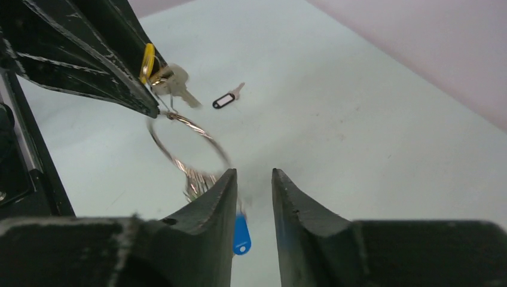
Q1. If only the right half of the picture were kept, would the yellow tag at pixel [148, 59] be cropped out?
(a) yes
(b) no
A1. a

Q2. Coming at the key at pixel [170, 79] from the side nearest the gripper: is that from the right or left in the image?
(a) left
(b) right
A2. b

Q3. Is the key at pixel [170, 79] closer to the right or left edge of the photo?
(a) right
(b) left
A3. b

